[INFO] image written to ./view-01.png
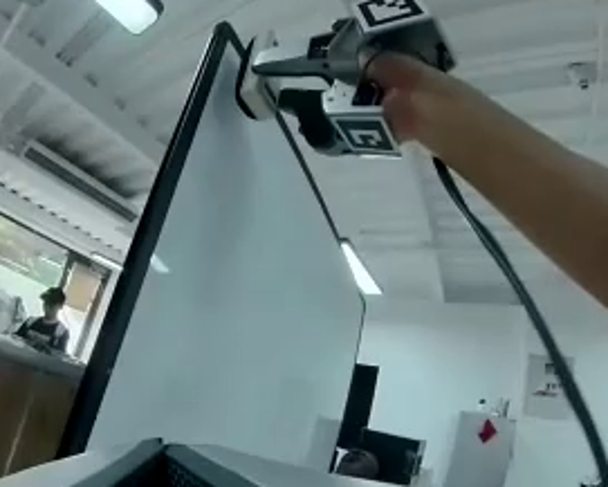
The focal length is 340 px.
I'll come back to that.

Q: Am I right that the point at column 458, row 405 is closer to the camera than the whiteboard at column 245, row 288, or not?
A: Nope.
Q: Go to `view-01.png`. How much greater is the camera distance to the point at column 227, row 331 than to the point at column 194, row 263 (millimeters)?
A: 75 mm.
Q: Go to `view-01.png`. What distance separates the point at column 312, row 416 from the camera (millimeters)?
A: 872 mm.
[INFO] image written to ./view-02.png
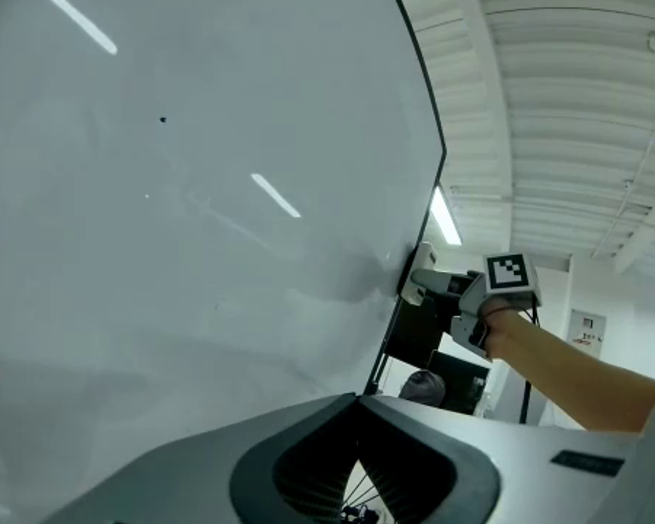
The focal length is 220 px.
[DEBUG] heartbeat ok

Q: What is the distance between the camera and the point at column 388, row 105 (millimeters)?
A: 264 mm.
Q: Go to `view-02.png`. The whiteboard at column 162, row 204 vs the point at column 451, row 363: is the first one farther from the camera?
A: Nope.
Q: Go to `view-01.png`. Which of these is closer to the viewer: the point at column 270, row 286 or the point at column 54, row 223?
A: The point at column 270, row 286.
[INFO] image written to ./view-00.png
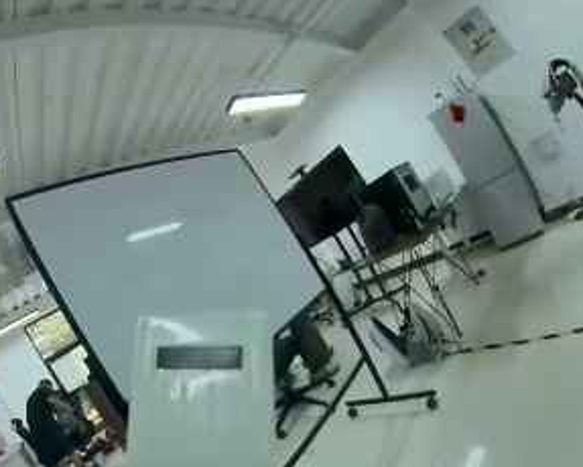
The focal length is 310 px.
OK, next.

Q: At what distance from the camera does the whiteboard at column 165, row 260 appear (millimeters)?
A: 1041 mm.
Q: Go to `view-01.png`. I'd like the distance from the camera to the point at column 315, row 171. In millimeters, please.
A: 2780 mm.
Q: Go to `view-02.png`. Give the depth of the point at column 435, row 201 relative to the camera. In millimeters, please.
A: 1926 mm.
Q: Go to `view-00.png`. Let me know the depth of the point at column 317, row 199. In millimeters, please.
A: 3399 mm.
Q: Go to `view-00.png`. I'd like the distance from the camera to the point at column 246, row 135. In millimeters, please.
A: 4660 mm.
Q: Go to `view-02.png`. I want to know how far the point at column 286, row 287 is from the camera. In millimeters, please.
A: 196 mm.
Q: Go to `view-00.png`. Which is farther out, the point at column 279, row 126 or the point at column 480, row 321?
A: The point at column 279, row 126.
